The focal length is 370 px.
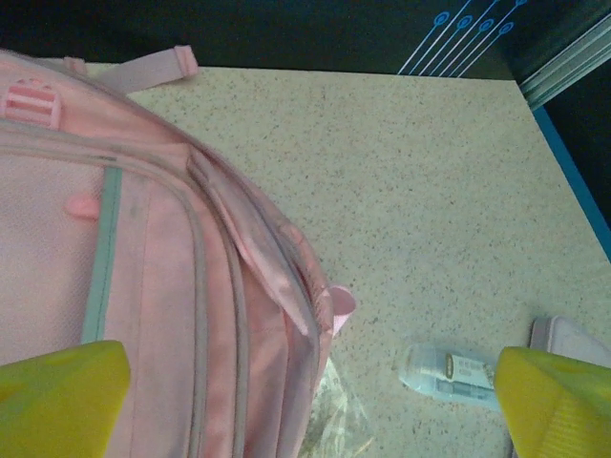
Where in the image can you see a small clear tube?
(449, 373)

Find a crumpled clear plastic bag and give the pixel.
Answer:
(339, 420)

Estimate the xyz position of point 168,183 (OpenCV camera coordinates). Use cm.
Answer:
(-8.8, -2.9, 23.9)

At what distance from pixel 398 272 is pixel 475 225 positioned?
13.5cm

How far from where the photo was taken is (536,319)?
0.41 metres

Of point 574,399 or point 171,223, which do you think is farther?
point 171,223

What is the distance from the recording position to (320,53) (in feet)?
1.34

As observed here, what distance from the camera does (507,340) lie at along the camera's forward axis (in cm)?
39.0

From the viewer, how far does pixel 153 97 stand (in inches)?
13.23

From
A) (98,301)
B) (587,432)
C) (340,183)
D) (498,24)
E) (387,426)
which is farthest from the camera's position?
(498,24)

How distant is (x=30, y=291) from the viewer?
19.4cm

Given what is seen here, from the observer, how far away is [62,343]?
0.621 feet

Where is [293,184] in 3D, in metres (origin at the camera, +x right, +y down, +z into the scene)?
(-0.011, -0.042, 0.360)

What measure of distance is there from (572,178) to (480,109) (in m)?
0.19

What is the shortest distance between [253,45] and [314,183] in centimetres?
15.1

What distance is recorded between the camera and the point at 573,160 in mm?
584

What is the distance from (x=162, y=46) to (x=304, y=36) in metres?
0.14

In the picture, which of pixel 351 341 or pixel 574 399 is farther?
pixel 351 341

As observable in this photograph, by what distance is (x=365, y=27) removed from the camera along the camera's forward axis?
39.0cm
